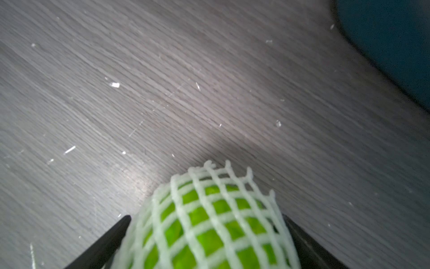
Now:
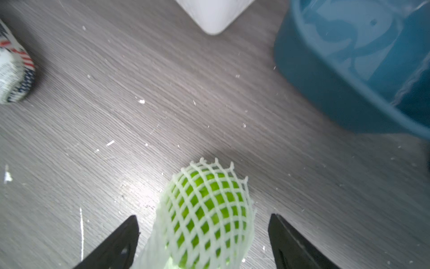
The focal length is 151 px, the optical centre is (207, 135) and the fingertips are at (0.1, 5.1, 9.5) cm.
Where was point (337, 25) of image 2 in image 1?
out of view
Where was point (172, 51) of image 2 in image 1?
[161, 1]
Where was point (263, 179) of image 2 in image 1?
[307, 210]
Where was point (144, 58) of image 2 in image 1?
[118, 14]
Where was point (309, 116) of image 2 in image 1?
[389, 108]
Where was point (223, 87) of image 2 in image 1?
[245, 61]
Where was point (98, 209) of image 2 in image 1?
[56, 247]
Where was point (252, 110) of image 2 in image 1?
[292, 99]
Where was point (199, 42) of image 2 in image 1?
out of view
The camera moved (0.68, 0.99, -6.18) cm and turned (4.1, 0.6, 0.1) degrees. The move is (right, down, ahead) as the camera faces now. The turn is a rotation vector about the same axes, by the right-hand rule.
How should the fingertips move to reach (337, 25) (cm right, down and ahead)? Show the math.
In image 1: out of view, so can't triangulate
Depth ≈ 16.1 cm
Right of the camera ≈ 14.0 cm
Down from the camera ≈ -10.9 cm
From the fingertips = (right, down, depth) - fingertips = (14.0, -10.9, 16.1) - (0.1, 5.1, 9.5) = (13.9, -16.0, 6.6) cm
If I closed now, would that point be between the fingertips? no
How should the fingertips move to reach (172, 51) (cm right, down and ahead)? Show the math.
In image 1: (161, 1)
Lens distortion: small
Corrected for the turn = (161, 1) rotated by (-4.1, -0.6, -0.1) degrees = (162, 19)
Parallax in y = 19 - 51 = -32 px
Pixels from centre = 19 - 135 = -116 px
Depth = (focal length * move down - pixels from centre * move ahead) / parallax = (151 * 0.99 - (-116) * (-6.18)) / (-32) = (149.49 - 716.88) / (-32) = -567.39 / (-32) = 17.7 cm
Right of the camera ≈ -4.1 cm
Down from the camera ≈ -9.2 cm
From the fingertips = (right, down, depth) - fingertips = (-4.1, -9.2, 17.7) - (0.1, 5.1, 9.5) = (-4.2, -14.3, 8.2) cm
If I closed now, would that point be between the fingertips? no
